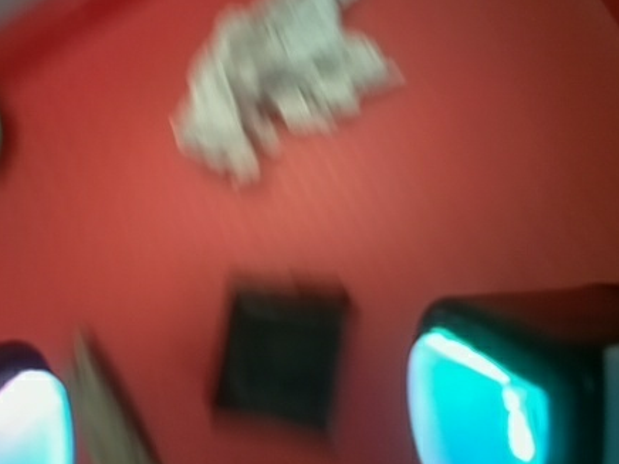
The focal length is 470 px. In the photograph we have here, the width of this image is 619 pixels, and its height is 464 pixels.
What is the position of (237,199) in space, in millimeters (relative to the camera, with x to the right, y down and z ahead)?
(-27, -12, 175)

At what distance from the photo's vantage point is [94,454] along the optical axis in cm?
16.7

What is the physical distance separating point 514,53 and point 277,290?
123 millimetres

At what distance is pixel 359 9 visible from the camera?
177 millimetres

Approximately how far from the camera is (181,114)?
0.176 m

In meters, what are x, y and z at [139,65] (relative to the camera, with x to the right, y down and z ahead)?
(-0.067, -0.066, 0.177)

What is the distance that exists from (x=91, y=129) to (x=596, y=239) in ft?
0.635

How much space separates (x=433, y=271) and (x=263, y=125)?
81mm

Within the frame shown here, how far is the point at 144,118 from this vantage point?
17.6 centimetres

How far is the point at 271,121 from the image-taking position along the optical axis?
0.174m

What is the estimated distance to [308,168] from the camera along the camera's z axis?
0.175 m

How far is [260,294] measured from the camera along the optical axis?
16.2 cm

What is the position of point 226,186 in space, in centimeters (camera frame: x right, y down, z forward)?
(-3.1, -1.7, 17.5)

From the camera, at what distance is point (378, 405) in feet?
0.566

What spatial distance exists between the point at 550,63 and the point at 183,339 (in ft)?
0.559

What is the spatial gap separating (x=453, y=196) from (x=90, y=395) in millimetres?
153

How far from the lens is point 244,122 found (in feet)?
0.554

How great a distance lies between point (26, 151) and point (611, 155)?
22.5 centimetres
